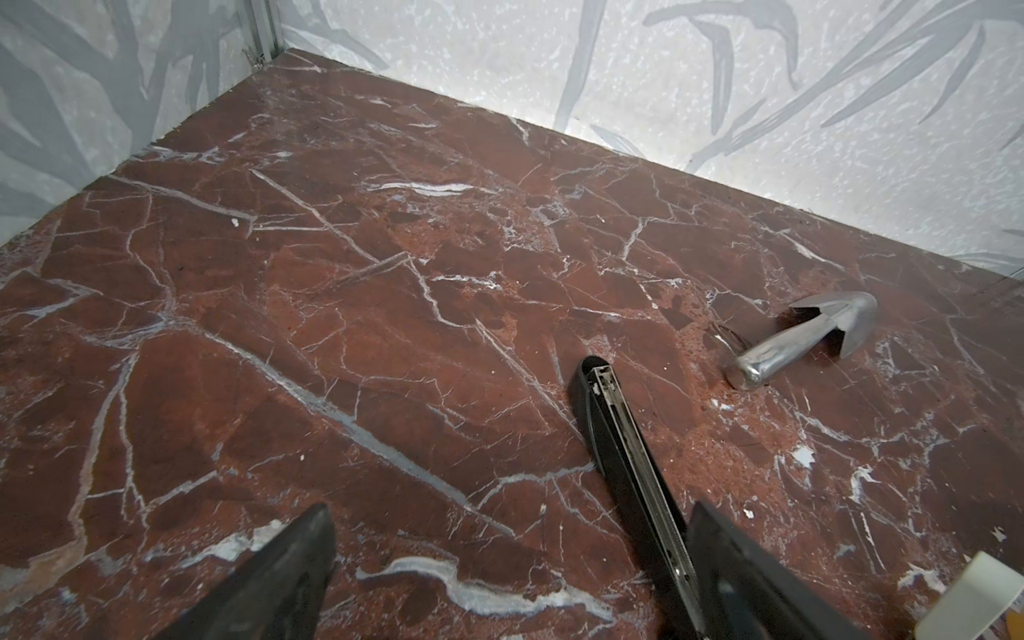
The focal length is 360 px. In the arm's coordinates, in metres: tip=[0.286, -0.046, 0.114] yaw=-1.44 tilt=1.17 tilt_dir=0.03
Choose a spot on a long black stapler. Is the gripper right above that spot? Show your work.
Long black stapler: pixel (625, 443)
Spot straight below the gripper: (455, 579)
Error right in the image ≈ 0.088 m
Error up in the image ≈ 0.059 m
Image right, in the arm's axes = (cos(yaw), sin(yaw)) = (cos(-1.44), sin(-1.44)) = (0.130, -0.991)
Image up, in the arm's axes = (-sin(yaw), cos(yaw)) = (0.991, 0.130)
Move = error right * image right + error up * image up = 0.088 * (0.130, -0.991) + 0.059 * (0.991, 0.130) = (0.070, -0.080) m
Goal = tip + move = (0.286, -0.046) + (0.070, -0.080) = (0.356, -0.126) m
Length of the move = sqrt(0.070^2 + (-0.080)^2) = 0.106 m
Lined up (within 0.02 m)? 0.106 >= 0.02, so no
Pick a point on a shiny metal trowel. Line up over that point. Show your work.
Shiny metal trowel: pixel (803, 337)
Spot straight below the gripper: (455, 579)
Error right in the image ≈ 0.273 m
Error up in the image ≈ 0.157 m
Image right, in the arm's axes = (cos(yaw), sin(yaw)) = (cos(-1.44), sin(-1.44)) = (0.130, -0.991)
Image up, in the arm's axes = (-sin(yaw), cos(yaw)) = (0.991, 0.130)
Move = error right * image right + error up * image up = 0.273 * (0.130, -0.991) + 0.157 * (0.991, 0.130) = (0.191, -0.250) m
Goal = tip + move = (0.286, -0.046) + (0.191, -0.250) = (0.477, -0.296) m
Length of the move = sqrt(0.191^2 + (-0.250)^2) = 0.315 m
Lined up before moving (within 0.02 m)? 0.315 >= 0.02, so no
